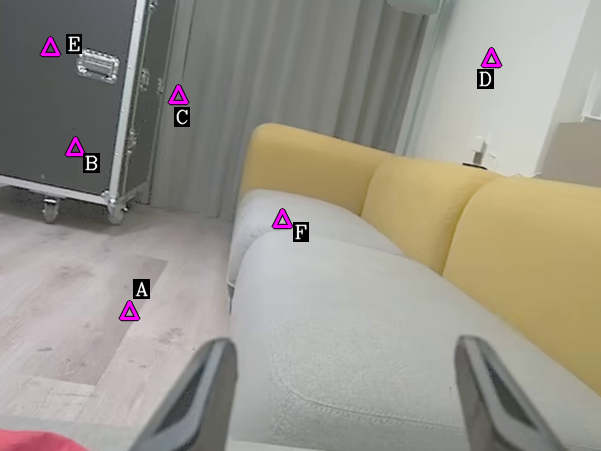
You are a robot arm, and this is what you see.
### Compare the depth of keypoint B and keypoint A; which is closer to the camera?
Keypoint A

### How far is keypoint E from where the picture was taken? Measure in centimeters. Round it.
Approx. 239 centimetres

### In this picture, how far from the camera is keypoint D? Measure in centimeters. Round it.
Approx. 252 centimetres

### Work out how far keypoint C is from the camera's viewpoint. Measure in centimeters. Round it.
Approx. 352 centimetres

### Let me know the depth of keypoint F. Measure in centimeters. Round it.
Approx. 193 centimetres

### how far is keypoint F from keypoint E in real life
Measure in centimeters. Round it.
Approx. 123 centimetres

